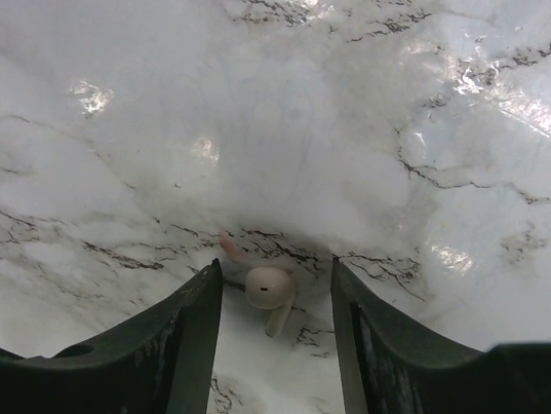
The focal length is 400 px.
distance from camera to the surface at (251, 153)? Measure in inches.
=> The photo places the surface at (251, 153) at a depth of 5.4 inches.
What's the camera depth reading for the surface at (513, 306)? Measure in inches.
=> From where the picture was taken, the surface at (513, 306) is about 5.8 inches away.
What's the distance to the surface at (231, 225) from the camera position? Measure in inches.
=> The distance from the camera to the surface at (231, 225) is 5.8 inches.
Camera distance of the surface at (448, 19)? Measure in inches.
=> The depth of the surface at (448, 19) is 4.7 inches.
